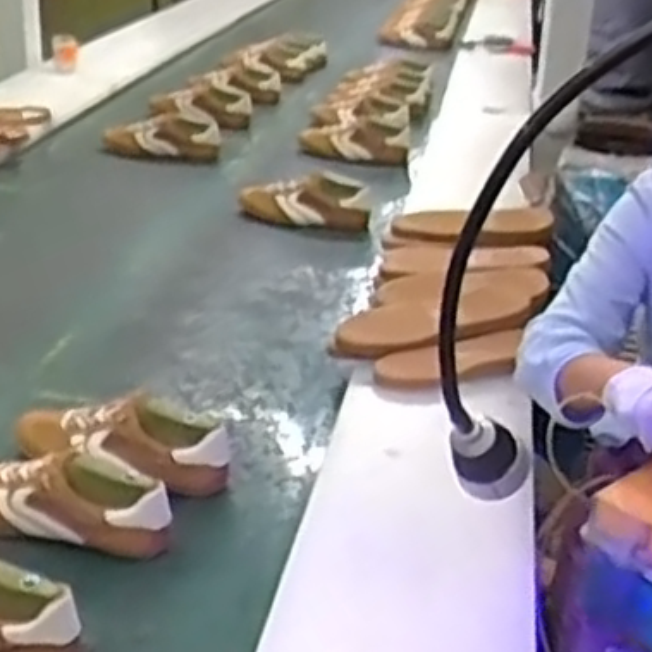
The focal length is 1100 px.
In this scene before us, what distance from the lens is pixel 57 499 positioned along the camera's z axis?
1.160 metres

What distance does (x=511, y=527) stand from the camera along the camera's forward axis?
3.634ft

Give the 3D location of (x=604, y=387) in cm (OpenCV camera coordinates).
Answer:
(29.9, 6.7, 116.7)

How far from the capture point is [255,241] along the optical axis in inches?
86.50

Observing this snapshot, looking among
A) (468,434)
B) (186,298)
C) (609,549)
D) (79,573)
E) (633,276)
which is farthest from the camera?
(186,298)

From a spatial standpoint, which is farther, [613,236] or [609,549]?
[613,236]

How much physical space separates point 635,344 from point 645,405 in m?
0.382

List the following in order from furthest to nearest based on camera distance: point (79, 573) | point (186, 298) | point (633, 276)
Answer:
point (186, 298) → point (633, 276) → point (79, 573)

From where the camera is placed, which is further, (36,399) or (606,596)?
(36,399)

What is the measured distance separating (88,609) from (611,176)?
1.334m

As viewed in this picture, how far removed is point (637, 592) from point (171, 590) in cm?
47.8

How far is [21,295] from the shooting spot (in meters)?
1.809

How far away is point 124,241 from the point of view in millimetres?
2121

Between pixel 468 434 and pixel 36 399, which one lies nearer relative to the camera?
pixel 468 434

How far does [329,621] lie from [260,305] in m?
0.797

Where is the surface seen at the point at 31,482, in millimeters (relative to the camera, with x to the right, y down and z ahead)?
(-310, 166, 1167)

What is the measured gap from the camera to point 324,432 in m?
1.440

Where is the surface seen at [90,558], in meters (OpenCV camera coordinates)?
(-0.251, 0.249, 1.174)

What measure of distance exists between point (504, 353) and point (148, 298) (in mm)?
593

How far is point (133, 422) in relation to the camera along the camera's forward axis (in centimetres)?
128.9

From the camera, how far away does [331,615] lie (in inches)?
44.21

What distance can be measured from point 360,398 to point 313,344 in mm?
246

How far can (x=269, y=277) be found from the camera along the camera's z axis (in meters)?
1.976
